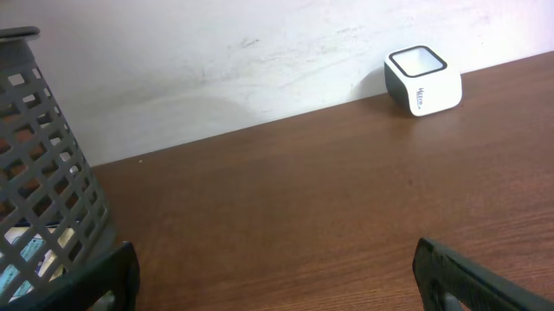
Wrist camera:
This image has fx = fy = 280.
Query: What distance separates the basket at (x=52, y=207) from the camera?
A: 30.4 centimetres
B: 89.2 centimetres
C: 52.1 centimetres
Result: A
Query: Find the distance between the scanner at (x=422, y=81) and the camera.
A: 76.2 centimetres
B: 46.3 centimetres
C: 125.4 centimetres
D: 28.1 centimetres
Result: B
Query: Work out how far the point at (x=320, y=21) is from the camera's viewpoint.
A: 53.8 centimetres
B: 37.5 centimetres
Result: A
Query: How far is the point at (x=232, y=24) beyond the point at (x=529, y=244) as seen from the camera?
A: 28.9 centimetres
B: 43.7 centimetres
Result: A
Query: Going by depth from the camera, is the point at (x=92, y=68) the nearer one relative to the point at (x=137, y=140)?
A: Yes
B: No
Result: A
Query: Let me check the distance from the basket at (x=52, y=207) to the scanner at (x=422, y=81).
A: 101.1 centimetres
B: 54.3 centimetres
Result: B
